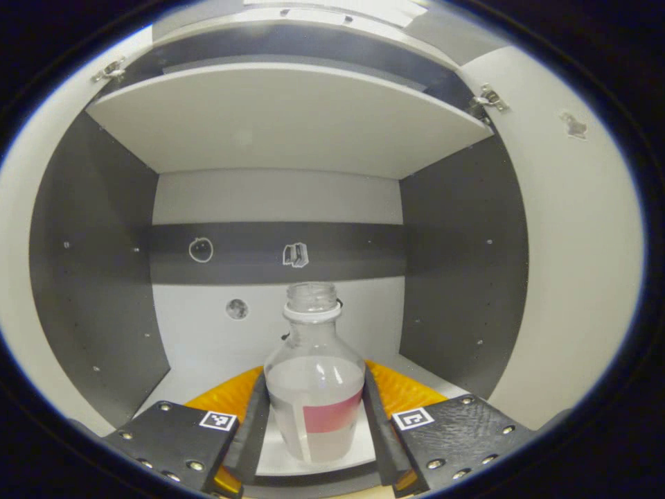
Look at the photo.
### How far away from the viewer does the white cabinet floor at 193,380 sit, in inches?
about 11.6 in

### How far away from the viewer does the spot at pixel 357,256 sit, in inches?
about 16.9 in

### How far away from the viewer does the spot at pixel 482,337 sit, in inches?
about 10.0 in

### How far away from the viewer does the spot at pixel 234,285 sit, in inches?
about 13.8 in

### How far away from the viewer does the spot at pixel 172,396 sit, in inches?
about 8.5 in

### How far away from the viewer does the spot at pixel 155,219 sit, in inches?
about 12.0 in

